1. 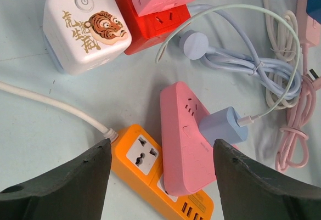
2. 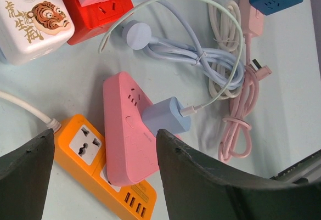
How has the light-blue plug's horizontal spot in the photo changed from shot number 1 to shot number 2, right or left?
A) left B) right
A
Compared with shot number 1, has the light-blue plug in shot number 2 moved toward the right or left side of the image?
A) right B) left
B
